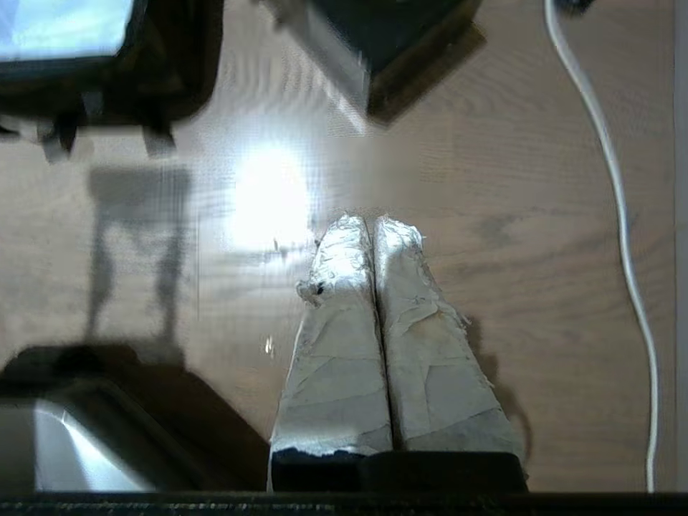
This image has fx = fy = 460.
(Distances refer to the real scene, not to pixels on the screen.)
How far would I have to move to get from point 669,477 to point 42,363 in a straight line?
about 75.1 cm
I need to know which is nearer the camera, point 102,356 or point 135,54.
point 135,54
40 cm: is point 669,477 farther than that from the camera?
yes
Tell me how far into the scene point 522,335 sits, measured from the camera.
about 56.6 cm
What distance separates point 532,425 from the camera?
about 57.1 cm
